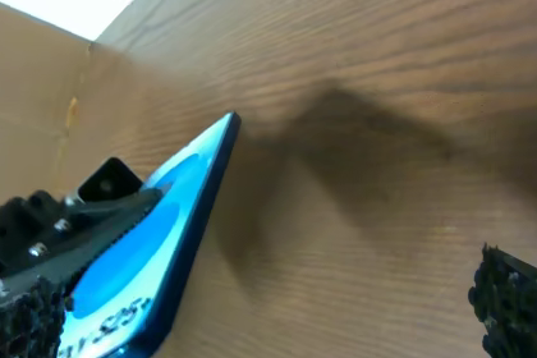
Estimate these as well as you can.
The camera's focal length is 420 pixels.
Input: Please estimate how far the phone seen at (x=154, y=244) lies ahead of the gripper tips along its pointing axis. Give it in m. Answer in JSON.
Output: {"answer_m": 0.045}
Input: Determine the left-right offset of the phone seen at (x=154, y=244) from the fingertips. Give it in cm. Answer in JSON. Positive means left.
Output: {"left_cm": 3.4}
